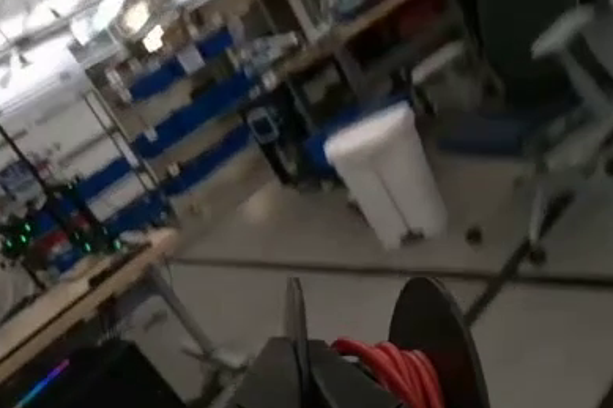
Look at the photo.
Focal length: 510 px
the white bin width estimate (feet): 1.3
